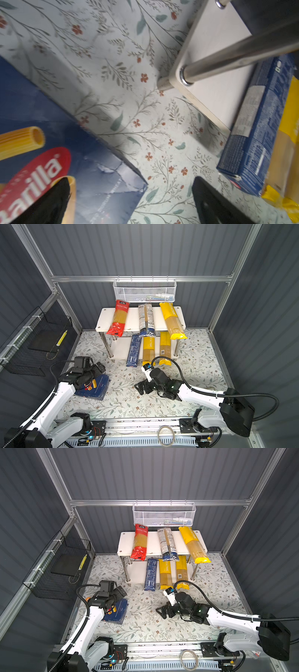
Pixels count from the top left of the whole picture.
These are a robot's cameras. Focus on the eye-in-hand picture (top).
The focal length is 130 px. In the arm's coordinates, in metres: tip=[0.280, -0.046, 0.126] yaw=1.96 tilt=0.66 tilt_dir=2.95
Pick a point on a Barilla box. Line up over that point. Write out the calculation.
Barilla box: at (0, 108)
Going straight down, the gripper lands at: (114, 164)
Offset right in the picture: about -0.094 m
Offset up in the picture: about 0.054 m
Picture right, in the arm's axes = (cos(yaw), sin(yaw)) = (cos(1.96), sin(1.96)) = (-0.379, 0.925)
Picture up, in the arm's axes = (-sin(yaw), cos(yaw)) = (-0.925, -0.379)
Move = offset right * picture right + offset up * picture up = -0.094 * (-0.379, 0.925) + 0.054 * (-0.925, -0.379) = (-0.014, -0.107) m
Target = tip + move = (0.280, -0.046) + (-0.014, -0.107) = (0.266, -0.153) m
Length of the move = sqrt((-0.014)^2 + (-0.107)^2) = 0.108 m
Lined up before the move (within 0.02 m)? 0.108 >= 0.02, so no
